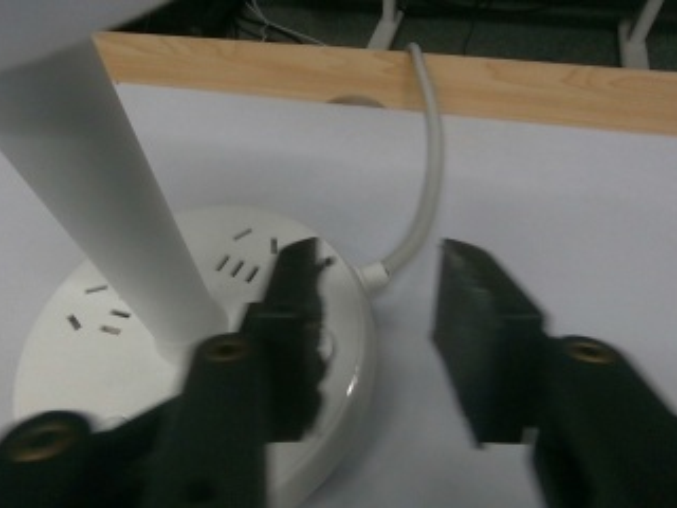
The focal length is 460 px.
Can you tell how far the plain white stem at (98, 191) is from the camera? A rough figure will do. -> 4 in
What's the distance between the plain white stem at (98, 191) and the point at (225, 214)? A rough figure will do. -> 4 in
How far away from the viewer does the point at (225, 214) sit? A rough figure will do. -> 7 in
Depth of the point at (403, 81) from the viewer? A rough figure will do. -> 12 in
Which one is closer up, the point at (127, 125) or the point at (648, 343)? -> the point at (127, 125)
